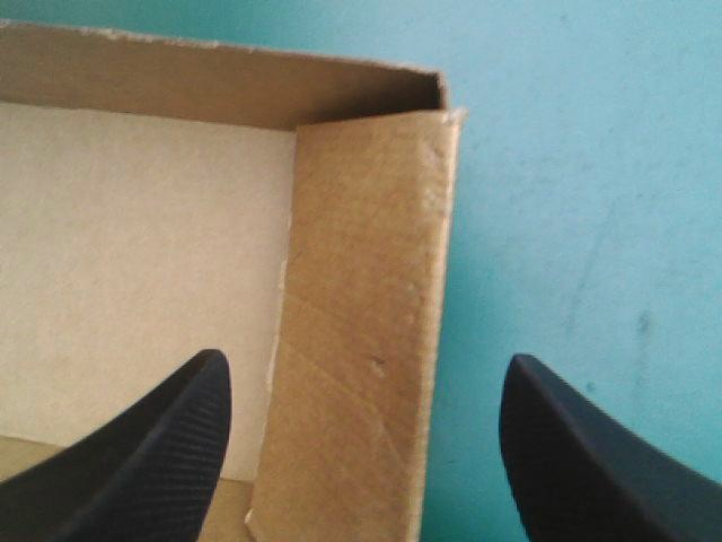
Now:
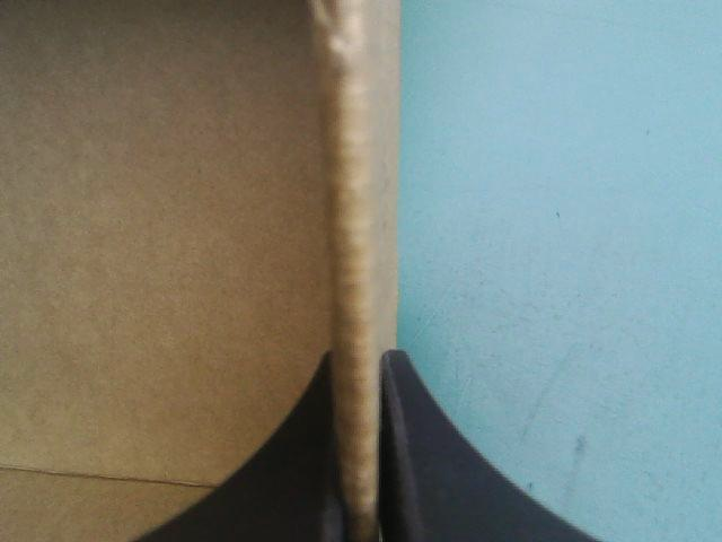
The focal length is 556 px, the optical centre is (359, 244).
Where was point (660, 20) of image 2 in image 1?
out of view
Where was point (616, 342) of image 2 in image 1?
[677, 179]
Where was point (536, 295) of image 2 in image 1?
[557, 140]
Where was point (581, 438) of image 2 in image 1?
[644, 315]
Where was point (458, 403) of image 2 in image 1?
[478, 309]
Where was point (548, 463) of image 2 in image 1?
[606, 355]
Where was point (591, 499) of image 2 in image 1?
[667, 385]
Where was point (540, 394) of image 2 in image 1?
[583, 273]
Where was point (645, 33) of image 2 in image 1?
out of view
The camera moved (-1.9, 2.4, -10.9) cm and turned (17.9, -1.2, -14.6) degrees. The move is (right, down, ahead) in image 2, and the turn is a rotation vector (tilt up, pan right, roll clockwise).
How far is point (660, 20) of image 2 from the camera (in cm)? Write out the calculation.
In image 1: out of view, so can't triangulate
Depth by eye ≈ 40.8 cm
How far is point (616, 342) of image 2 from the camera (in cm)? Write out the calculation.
In image 1: (677, 179)
Lens distortion: small
Corrected for the turn = (677, 179) rotated by (-17.9, 1.2, 14.6) degrees = (688, 442)
Disparity in y = 442 − 342 = 100 px
Pixels from centre = 442 − 244 = 198 px
Depth = (focal length × move down − pixels from centre × move ahead) ÷ disparity = (556 × 2.4 − 198 × (-10.9)) ÷ 100 = (1334.4 − (-2158.2)) ÷ 100 = 3492.6 ÷ 100 = 34.9 cm
